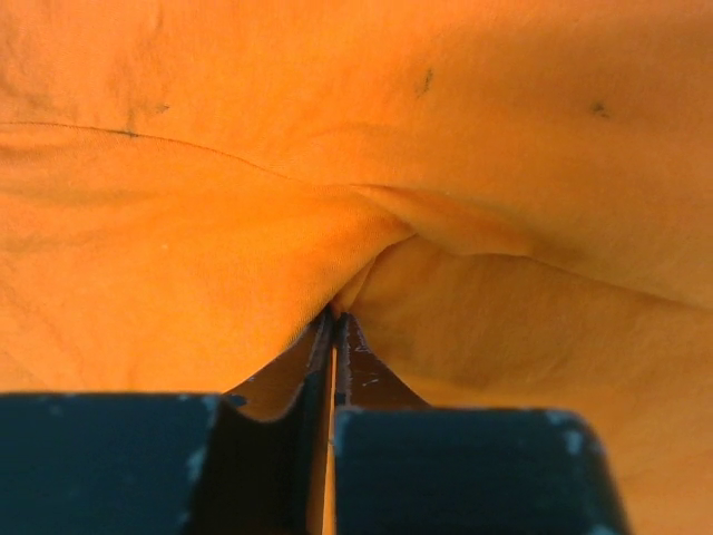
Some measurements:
Q: Which direction, left or right, aligns the end effector with the orange cloth near <479, 177>?
A: Right.
Q: Camera distance of the orange cloth near <479, 177> in mm? No need to be exact.
A: Approximately 115 millimeters.
